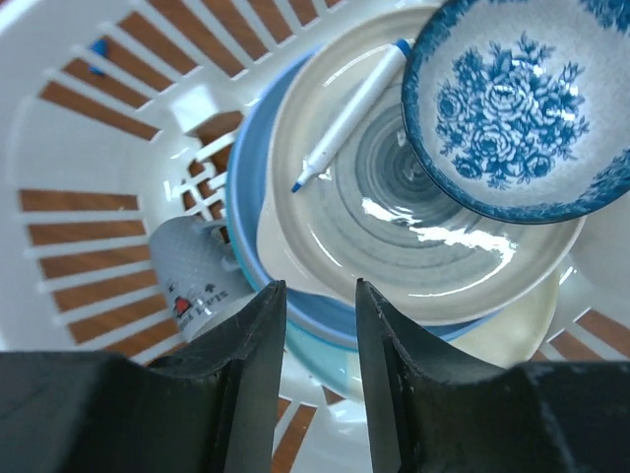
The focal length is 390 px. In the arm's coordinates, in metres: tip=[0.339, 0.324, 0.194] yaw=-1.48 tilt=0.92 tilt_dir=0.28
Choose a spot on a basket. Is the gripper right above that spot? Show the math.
Basket: at (112, 152)
Going straight down, the gripper lands at: (358, 274)
Error right in the picture ≈ -0.185 m
Error up in the picture ≈ 0.088 m
Picture right, in the arm's axes = (cos(yaw), sin(yaw)) = (cos(-1.48), sin(-1.48)) = (0.091, -0.996)
Picture up, in the arm's axes = (-sin(yaw), cos(yaw)) = (0.996, 0.091)
Move = error right × picture right + error up × picture up = -0.185 × (0.091, -0.996) + 0.088 × (0.996, 0.091) = (0.071, 0.192) m
Goal = tip + move = (0.339, 0.324) + (0.071, 0.192) = (0.410, 0.516) m
Length of the move = √(0.071² + 0.192²) = 0.205 m
Lined up (within 0.02 m)? 0.205 ≥ 0.02, so no
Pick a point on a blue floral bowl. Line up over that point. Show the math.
Blue floral bowl: at (517, 99)
Going straight down, the gripper lands at: (358, 274)
Error right in the picture ≈ 0.092 m
Error up in the picture ≈ 0.101 m
Picture right, in the arm's axes = (cos(yaw), sin(yaw)) = (cos(-1.48), sin(-1.48)) = (0.091, -0.996)
Picture up, in the arm's axes = (-sin(yaw), cos(yaw)) = (0.996, 0.091)
Move = error right × picture right + error up × picture up = 0.092 × (0.091, -0.996) + 0.101 × (0.996, 0.091) = (0.109, -0.082) m
Goal = tip + move = (0.339, 0.324) + (0.109, -0.082) = (0.448, 0.242) m
Length of the move = √(0.109² + (-0.082)²) = 0.136 m
Lined up before the move (within 0.02 m)? 0.136 ≥ 0.02, so no
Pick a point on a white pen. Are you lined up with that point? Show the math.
White pen: at (395, 59)
Going straight down, the gripper lands at: (358, 274)
Error right in the picture ≈ 0.024 m
Error up in the picture ≈ 0.131 m
Picture right, in the arm's axes = (cos(yaw), sin(yaw)) = (cos(-1.48), sin(-1.48)) = (0.091, -0.996)
Picture up, in the arm's axes = (-sin(yaw), cos(yaw)) = (0.996, 0.091)
Move = error right × picture right + error up × picture up = 0.024 × (0.091, -0.996) + 0.131 × (0.996, 0.091) = (0.133, -0.012) m
Goal = tip + move = (0.339, 0.324) + (0.133, -0.012) = (0.472, 0.312) m
Length of the move = √(0.133² + (-0.012)²) = 0.134 m
Lined up (within 0.02 m)? 0.134 ≥ 0.02, so no
